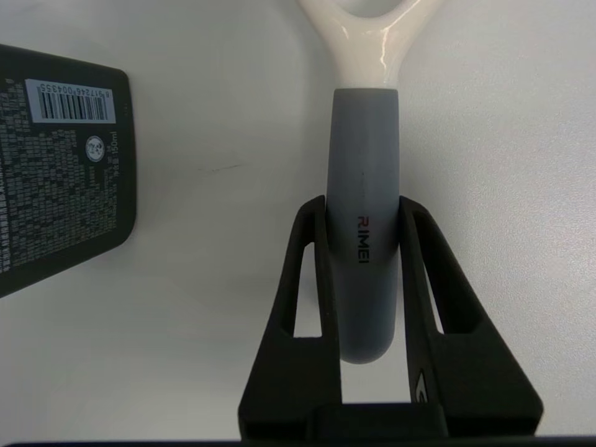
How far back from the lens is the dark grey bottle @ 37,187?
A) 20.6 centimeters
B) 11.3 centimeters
B)
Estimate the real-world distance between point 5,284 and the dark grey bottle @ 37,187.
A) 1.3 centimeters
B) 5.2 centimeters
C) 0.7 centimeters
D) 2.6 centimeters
D)
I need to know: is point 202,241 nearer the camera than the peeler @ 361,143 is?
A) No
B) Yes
A)
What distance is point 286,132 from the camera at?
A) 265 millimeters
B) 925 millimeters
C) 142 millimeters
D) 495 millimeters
C)
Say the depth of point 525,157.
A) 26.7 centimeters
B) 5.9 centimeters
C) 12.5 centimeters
C)
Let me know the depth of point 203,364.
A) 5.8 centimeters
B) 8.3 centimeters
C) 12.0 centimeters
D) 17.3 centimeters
D)
